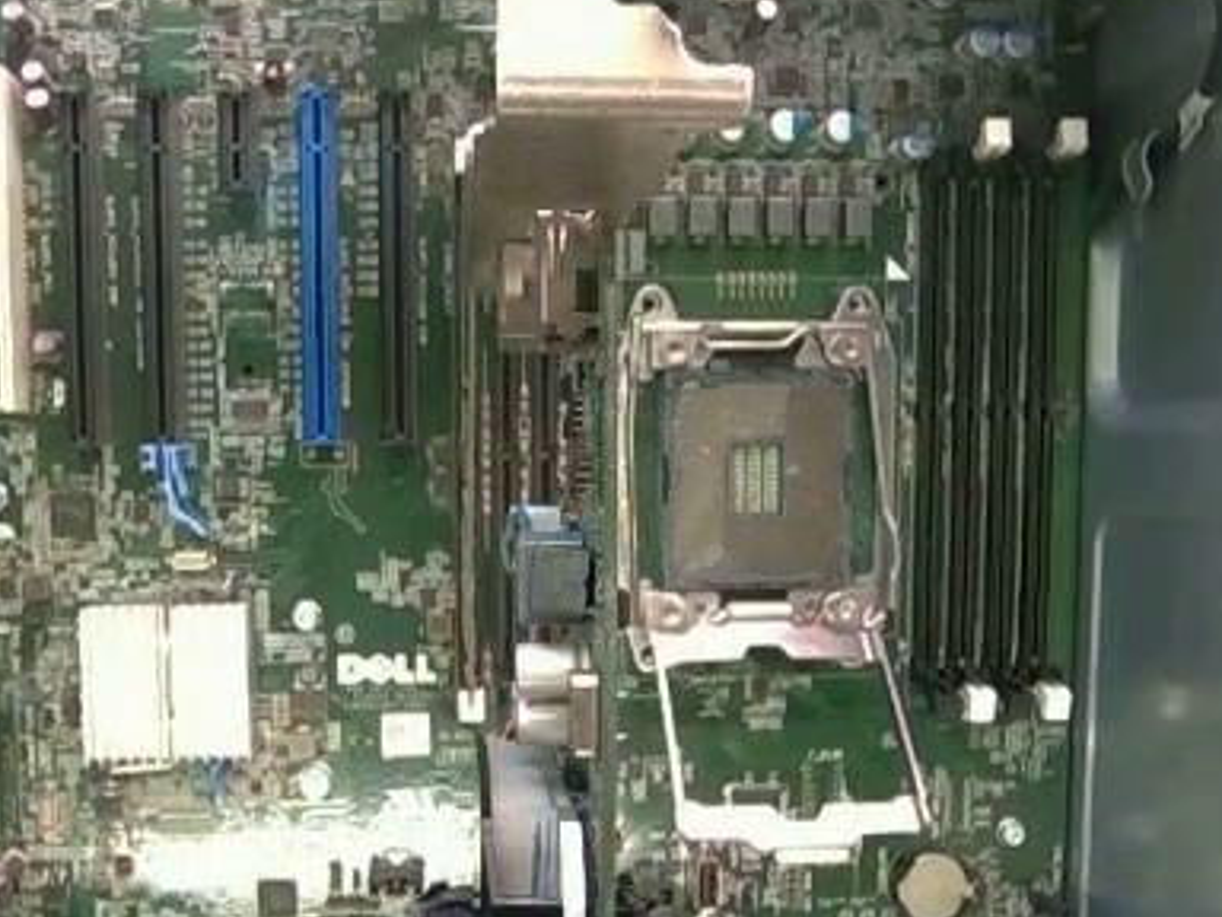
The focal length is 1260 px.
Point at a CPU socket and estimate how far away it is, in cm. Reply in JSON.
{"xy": [758, 421], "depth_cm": 33.5}
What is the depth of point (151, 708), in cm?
33.2
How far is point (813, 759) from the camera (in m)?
0.345
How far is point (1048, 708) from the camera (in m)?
0.328
